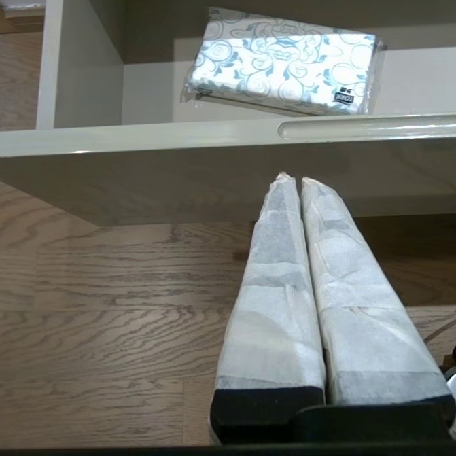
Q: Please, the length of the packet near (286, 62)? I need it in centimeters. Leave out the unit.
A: 19.8
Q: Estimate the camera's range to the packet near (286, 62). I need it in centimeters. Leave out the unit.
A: 49.2
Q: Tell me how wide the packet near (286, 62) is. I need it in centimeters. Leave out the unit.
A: 10.4
